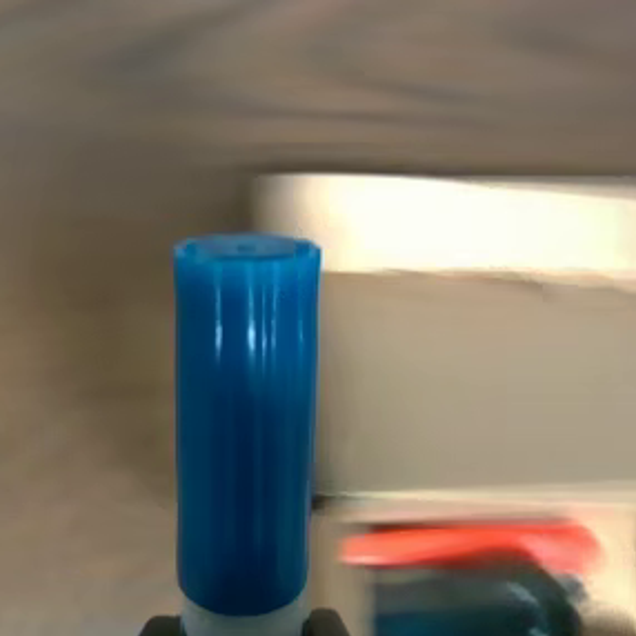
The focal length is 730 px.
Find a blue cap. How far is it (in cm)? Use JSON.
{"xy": [245, 274], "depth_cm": 6.8}
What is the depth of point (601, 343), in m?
0.265
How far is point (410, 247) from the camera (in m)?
0.304
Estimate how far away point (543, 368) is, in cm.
25.4
